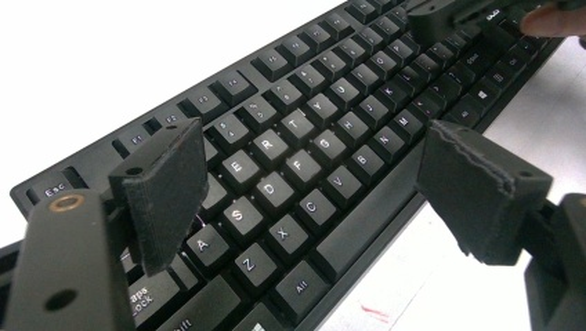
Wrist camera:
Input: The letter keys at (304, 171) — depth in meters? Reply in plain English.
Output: The distance between the lens and the letter keys at (304, 171) is 0.146m.
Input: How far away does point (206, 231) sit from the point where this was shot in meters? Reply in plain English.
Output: From where the picture was taken, point (206, 231) is about 0.127m away.
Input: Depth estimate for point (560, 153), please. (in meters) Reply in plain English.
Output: Measured from the camera, point (560, 153) is 0.200m away.
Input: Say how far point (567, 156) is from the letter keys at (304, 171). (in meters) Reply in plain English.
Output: The real-world distance between point (567, 156) and the letter keys at (304, 171) is approximately 0.186m.
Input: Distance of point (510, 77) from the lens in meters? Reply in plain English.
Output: The depth of point (510, 77) is 0.200m.
